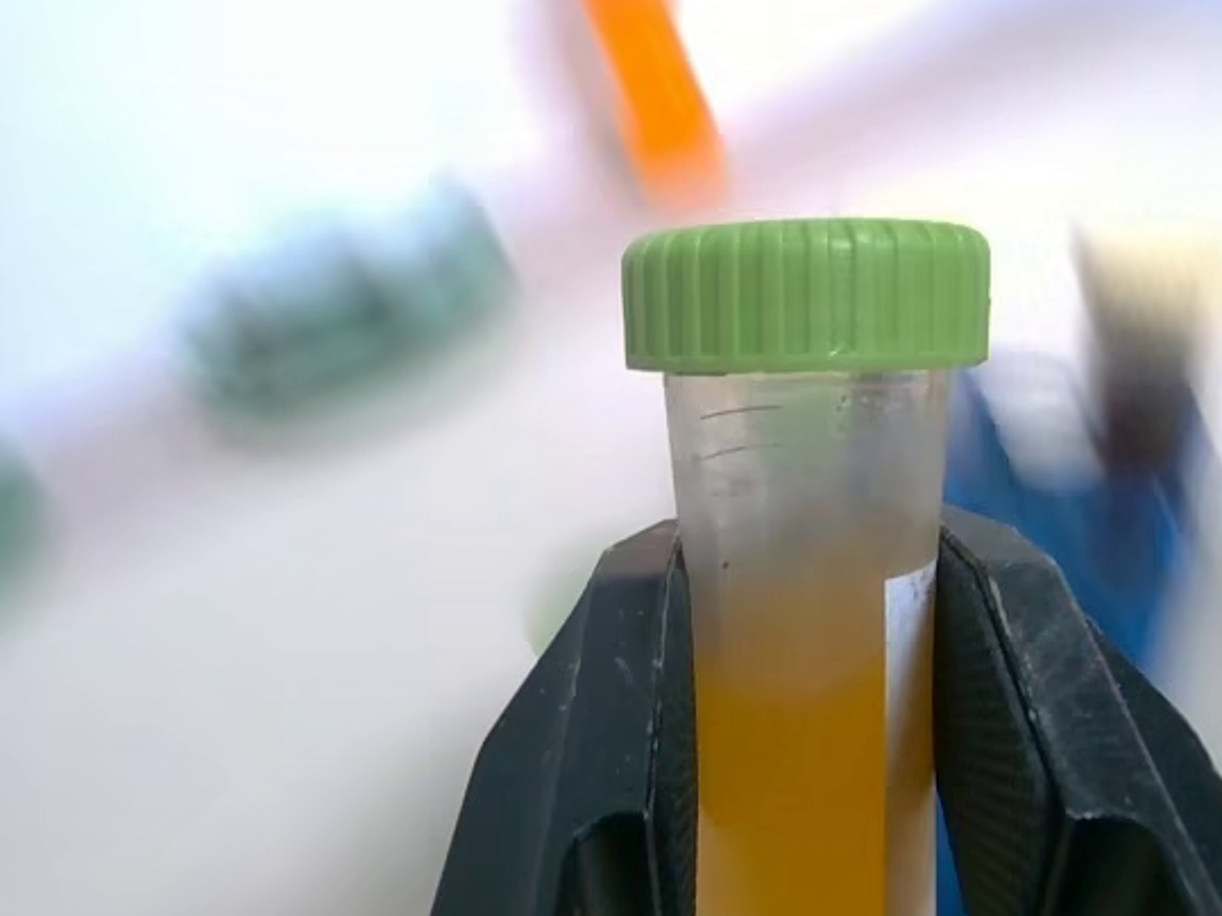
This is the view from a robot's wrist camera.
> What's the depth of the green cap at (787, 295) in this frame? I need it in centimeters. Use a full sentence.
The green cap at (787, 295) lies at roughly 7.1 centimeters from the camera.
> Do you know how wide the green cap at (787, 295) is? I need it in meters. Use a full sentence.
A gripper closing on the green cap at (787, 295) needs an opening of about 0.012 meters.
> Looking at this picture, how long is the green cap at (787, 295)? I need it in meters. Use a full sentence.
Measured along its longest side, the green cap at (787, 295) is about 0.032 meters.
